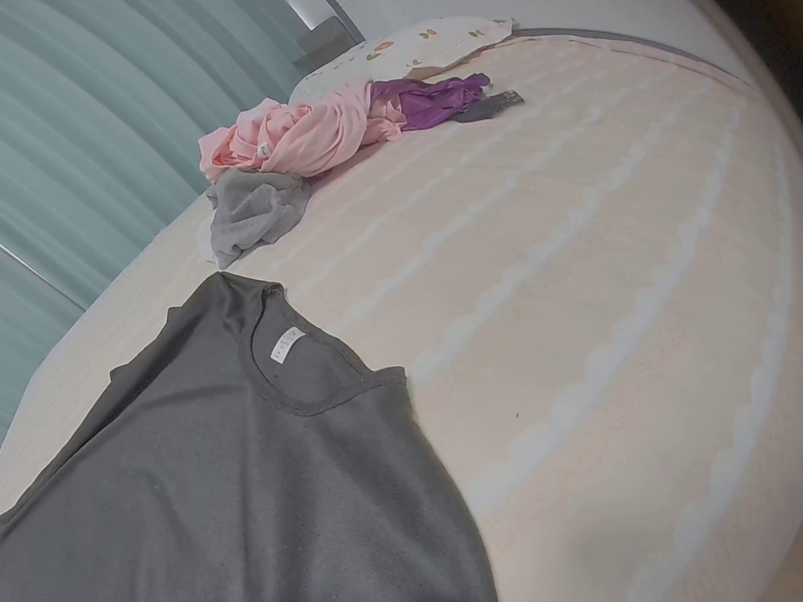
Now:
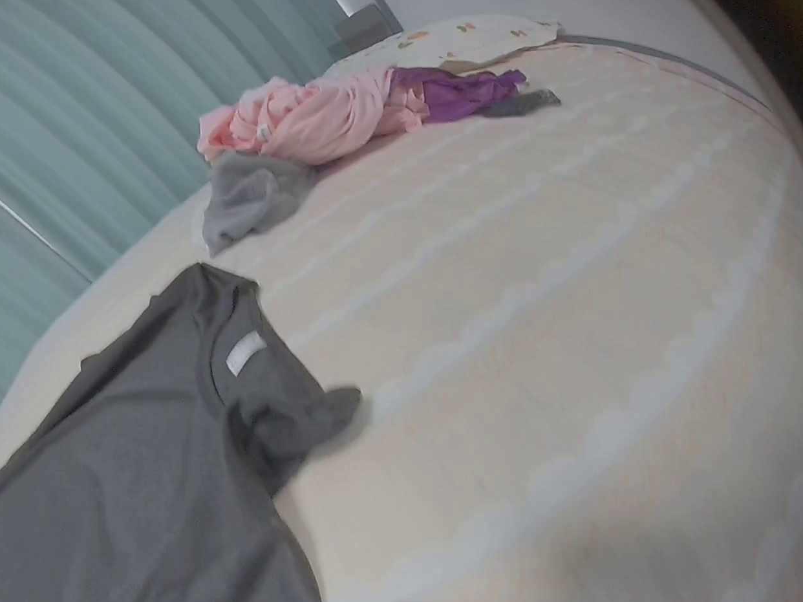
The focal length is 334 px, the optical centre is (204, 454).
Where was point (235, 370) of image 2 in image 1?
[279, 359]
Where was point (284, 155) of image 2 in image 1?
[282, 170]
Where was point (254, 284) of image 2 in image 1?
[279, 286]
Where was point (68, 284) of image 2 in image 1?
[61, 314]
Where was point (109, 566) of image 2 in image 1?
[188, 549]
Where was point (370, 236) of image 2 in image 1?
[378, 237]
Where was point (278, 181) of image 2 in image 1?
[280, 194]
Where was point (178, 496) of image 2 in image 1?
[252, 473]
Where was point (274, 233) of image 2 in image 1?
[282, 242]
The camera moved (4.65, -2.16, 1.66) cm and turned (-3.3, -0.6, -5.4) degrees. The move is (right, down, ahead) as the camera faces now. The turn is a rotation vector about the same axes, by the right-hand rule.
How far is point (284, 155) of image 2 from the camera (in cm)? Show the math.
In image 1: (282, 170)
Lens distortion: too large to triangulate
Depth by eye: about 31.2 cm
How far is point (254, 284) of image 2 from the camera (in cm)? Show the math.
In image 1: (279, 286)
Lens distortion: too large to triangulate
Depth by eye: about 26.8 cm
